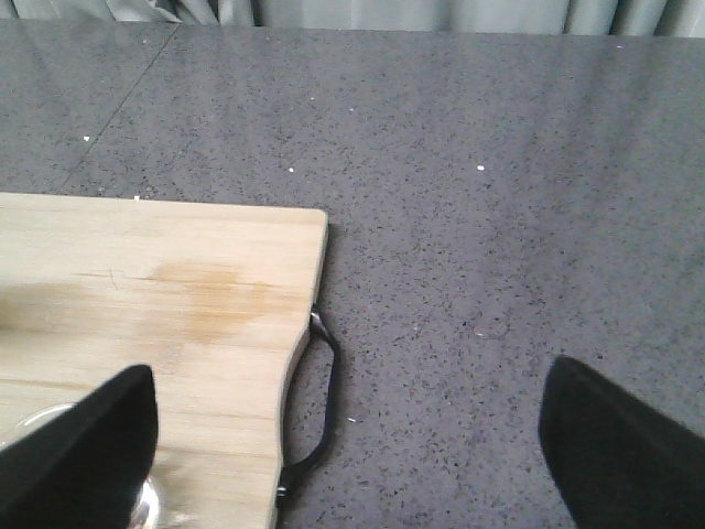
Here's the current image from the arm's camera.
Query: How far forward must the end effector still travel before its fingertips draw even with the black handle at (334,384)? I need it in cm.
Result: 15.3 centimetres
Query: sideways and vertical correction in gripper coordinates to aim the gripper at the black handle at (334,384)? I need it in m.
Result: Left by 0.011 metres and down by 0.100 metres
